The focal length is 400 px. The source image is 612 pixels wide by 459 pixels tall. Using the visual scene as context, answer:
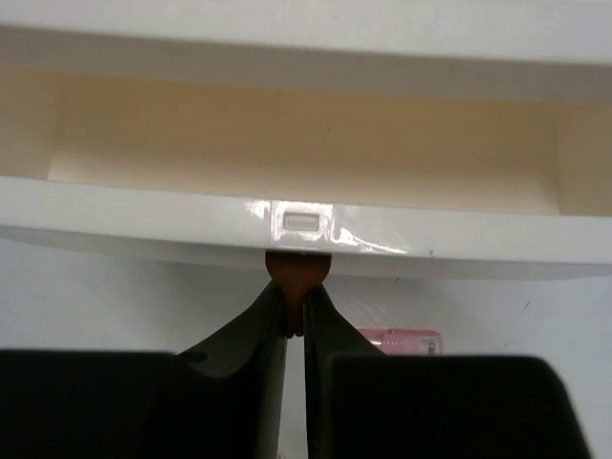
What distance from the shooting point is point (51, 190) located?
0.113m

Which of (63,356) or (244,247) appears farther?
(244,247)

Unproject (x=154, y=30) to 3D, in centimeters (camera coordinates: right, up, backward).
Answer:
(-4.0, 5.3, -10.8)

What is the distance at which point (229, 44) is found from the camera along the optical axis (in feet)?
0.356

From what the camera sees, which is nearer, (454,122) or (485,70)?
(485,70)

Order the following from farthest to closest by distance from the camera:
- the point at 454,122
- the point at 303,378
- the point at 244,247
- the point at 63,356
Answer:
the point at 303,378
the point at 454,122
the point at 244,247
the point at 63,356

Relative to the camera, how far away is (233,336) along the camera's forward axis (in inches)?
3.51

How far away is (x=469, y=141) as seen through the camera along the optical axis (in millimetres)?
190

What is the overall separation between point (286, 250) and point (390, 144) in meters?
0.101

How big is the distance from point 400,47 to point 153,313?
291 mm

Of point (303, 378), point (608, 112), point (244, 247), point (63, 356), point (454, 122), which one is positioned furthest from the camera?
point (303, 378)

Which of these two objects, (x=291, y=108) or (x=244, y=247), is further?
(x=291, y=108)

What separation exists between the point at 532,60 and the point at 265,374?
0.346 feet

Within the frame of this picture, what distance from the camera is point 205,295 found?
0.330 metres

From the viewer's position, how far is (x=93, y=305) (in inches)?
12.89

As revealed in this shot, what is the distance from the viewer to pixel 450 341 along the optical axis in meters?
0.324

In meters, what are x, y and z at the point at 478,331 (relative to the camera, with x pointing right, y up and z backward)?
(0.143, -0.085, -0.326)

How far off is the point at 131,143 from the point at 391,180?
12.3cm

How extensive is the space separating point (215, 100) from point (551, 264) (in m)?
0.156

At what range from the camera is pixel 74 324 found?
32.4 centimetres

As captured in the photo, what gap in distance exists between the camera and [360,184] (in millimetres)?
186

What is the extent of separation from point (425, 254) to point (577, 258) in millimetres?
43

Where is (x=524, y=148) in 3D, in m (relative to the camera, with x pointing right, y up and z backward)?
(0.105, 0.039, -0.189)
